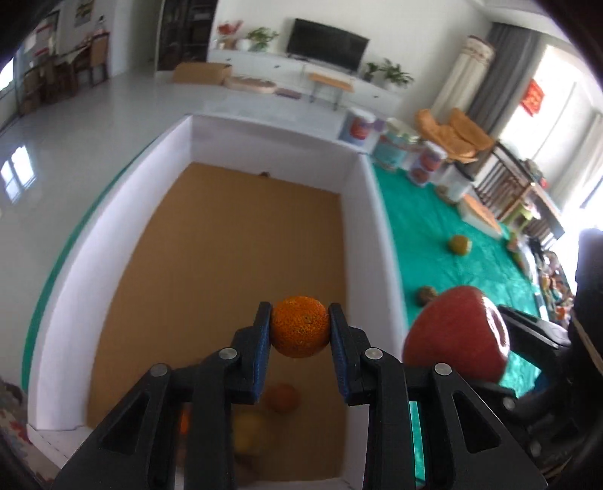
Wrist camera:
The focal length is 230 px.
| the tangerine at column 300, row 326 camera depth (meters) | 0.105 |
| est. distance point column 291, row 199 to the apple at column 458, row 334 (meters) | 0.330 |
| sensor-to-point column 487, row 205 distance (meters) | 1.813 |
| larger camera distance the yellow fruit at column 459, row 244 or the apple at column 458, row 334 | yellow fruit |
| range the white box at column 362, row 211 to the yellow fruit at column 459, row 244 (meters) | 0.277 |
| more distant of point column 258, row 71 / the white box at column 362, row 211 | point column 258, row 71 |
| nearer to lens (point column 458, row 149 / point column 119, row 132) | point column 119, row 132 |
